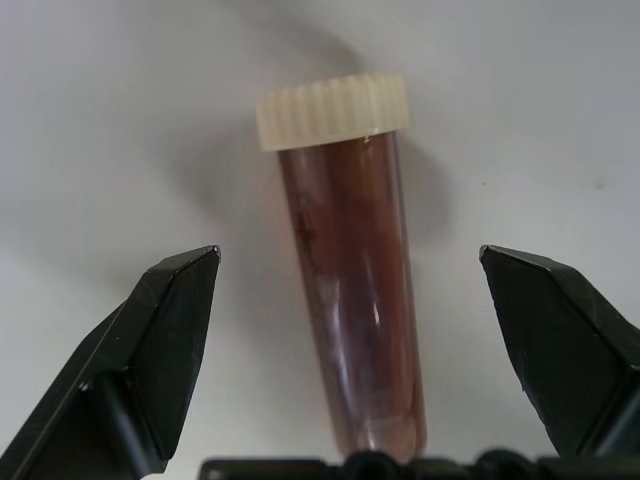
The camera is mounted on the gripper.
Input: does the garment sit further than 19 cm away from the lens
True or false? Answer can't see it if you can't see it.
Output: can't see it
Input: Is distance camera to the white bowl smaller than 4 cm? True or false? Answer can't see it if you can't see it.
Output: can't see it
Input: How far is the tube from where the picture was taken? Answer can't see it if you can't see it.
Output: Approx. 9.6 cm.
